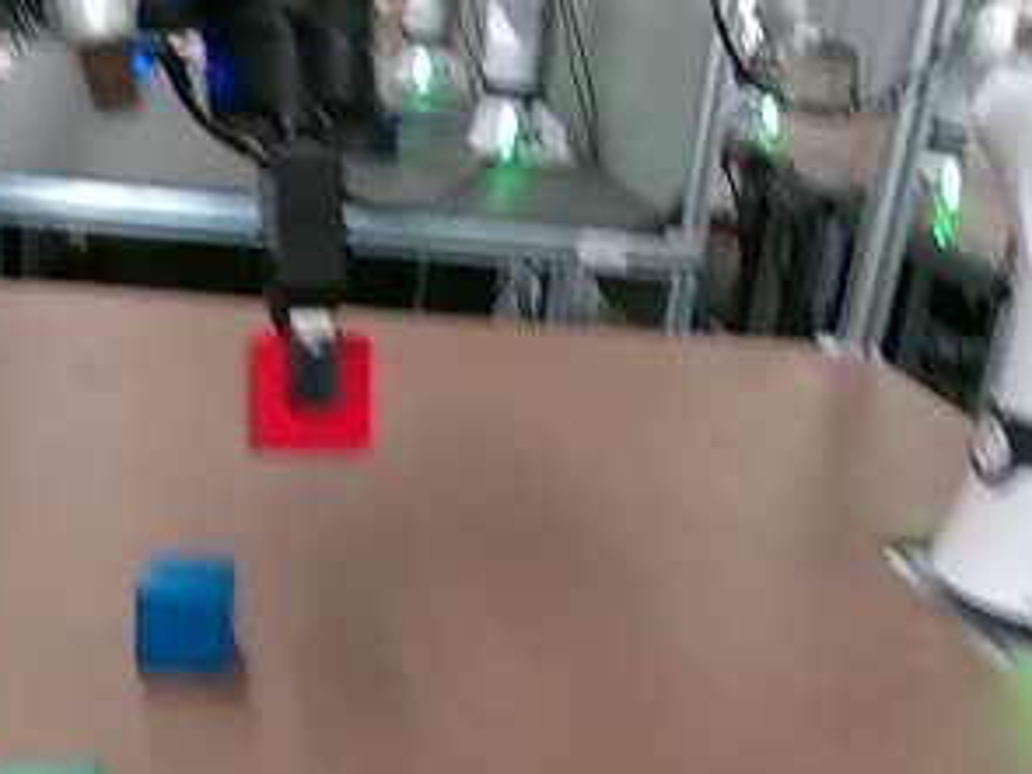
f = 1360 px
Prompt: Measure the width of the blue block @ (x=187, y=597) from the image. In centimeters, please.
Response: 5.2

Prompt: Estimate how far from the lens the red block @ (x=341, y=429) is. In centimeters, please.
Response: 66.1

Prompt: Judging from the image, how far is the blue block @ (x=187, y=597) from the red block @ (x=341, y=429)? In centimeters, please.
Response: 17.6

